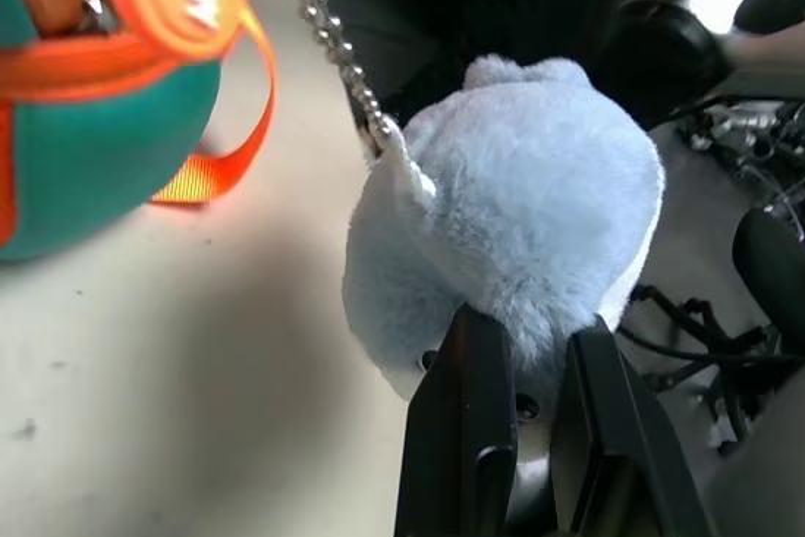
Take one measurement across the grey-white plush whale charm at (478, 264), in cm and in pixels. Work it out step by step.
Real size ≈ 7.9 cm
Endpoints: (387, 378), (610, 102)
Size in pixels = √((610 − 387)² + (378 − 102)²) = 355 px
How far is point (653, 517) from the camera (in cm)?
7.9
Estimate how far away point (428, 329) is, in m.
0.127
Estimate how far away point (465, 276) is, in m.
0.115
